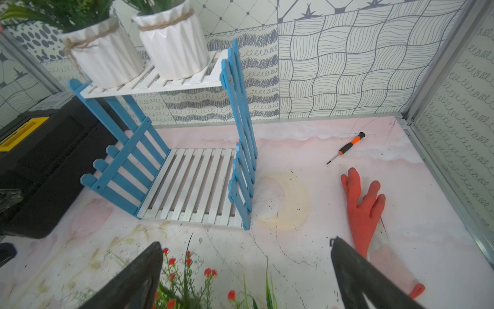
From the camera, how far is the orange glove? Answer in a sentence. Its depth is about 338 millimetres.
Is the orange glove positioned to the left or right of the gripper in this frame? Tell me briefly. Right, I think.
